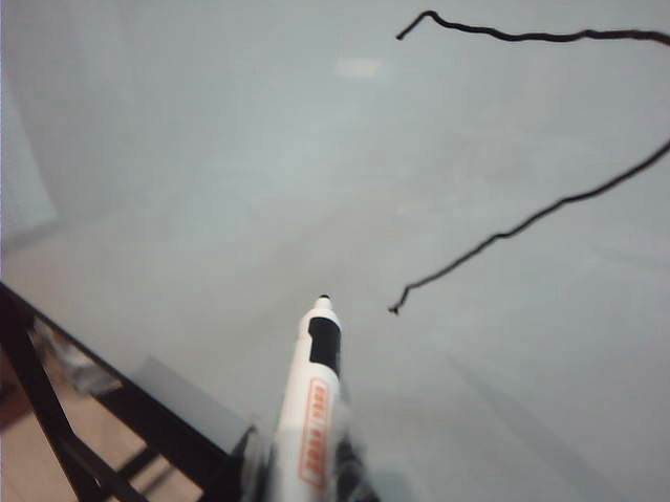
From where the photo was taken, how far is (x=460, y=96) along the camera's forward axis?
210 mm

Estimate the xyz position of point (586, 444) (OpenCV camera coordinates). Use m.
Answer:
(0.114, 0.088, 0.217)

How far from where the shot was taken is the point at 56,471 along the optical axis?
3.838 feet

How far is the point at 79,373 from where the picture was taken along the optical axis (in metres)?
1.40

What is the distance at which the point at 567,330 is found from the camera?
20.6cm

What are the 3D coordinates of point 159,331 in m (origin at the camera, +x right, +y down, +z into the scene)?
(-0.164, 0.076, 0.451)

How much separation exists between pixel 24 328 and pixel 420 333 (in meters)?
0.79

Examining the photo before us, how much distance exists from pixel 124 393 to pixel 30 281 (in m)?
0.22

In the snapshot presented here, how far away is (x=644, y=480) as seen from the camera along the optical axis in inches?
8.05

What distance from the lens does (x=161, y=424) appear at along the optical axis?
0.49 metres

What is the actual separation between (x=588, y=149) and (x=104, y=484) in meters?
0.94

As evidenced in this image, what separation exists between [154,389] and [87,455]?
20.74 inches

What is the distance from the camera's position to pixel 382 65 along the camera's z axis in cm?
23.0

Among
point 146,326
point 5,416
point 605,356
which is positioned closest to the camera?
point 605,356

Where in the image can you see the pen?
(309,413)

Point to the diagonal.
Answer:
(531,220)

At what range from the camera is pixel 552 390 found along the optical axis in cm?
21.8

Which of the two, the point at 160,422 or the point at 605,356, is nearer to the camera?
the point at 605,356

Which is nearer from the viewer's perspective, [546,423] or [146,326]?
[546,423]
